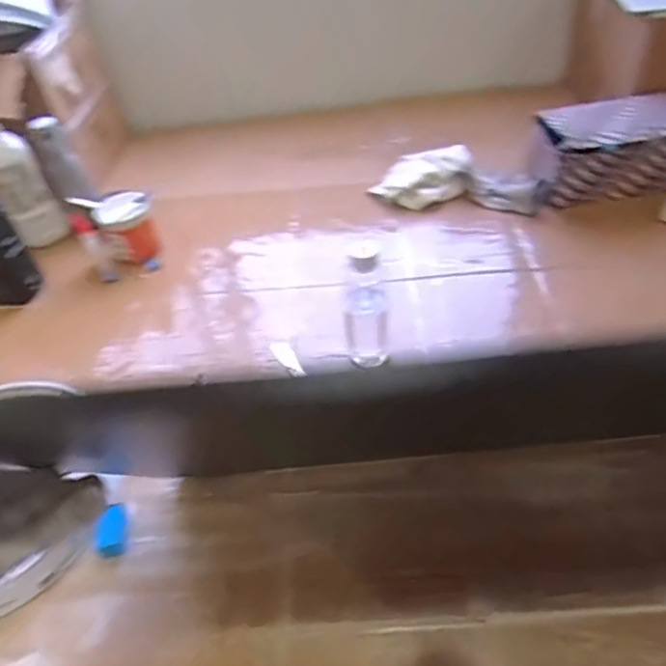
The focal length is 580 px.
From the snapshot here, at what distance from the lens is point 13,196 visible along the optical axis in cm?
103.2

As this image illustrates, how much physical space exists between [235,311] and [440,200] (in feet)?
1.46

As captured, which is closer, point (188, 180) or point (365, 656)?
point (365, 656)

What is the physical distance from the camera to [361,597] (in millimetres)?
583

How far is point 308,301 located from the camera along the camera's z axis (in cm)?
85.1

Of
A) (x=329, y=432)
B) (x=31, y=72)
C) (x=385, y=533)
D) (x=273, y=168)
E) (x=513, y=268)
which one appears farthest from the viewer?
(x=273, y=168)

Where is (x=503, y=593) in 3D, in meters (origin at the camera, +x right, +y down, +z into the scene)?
(0.166, 0.254, 0.566)

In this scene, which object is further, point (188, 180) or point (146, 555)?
point (188, 180)

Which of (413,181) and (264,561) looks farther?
(413,181)

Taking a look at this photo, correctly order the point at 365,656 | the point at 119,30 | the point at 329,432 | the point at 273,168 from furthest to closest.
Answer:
the point at 119,30
the point at 273,168
the point at 329,432
the point at 365,656

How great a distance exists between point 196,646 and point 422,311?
0.53m

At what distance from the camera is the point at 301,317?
2.810 ft

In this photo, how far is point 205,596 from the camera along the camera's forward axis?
1.941 feet

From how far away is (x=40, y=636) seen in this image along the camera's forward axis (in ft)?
1.87

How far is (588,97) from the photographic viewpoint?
1.34 meters

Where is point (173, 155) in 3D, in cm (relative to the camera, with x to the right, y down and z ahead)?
(-36.8, -40.8, 133.5)

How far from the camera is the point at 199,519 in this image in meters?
0.65

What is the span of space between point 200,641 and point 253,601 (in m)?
0.06

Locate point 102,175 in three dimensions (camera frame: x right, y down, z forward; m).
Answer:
(-0.521, -0.357, 1.312)

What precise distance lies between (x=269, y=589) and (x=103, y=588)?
0.18 m

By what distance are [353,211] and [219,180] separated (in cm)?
40.1

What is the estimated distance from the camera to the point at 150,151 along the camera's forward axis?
1.33 m

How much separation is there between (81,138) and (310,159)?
48.0 cm
